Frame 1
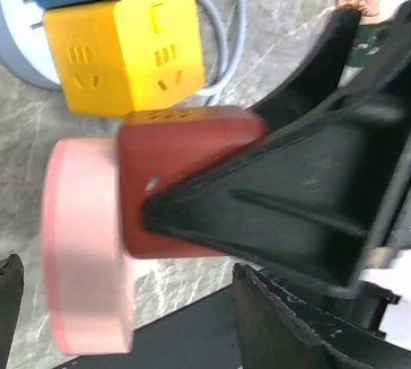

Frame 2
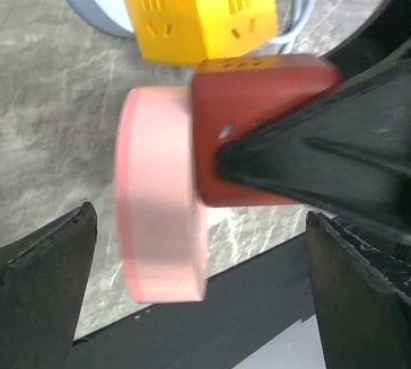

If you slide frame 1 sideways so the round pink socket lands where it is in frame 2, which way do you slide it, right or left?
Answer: right
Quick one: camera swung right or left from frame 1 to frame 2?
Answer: left
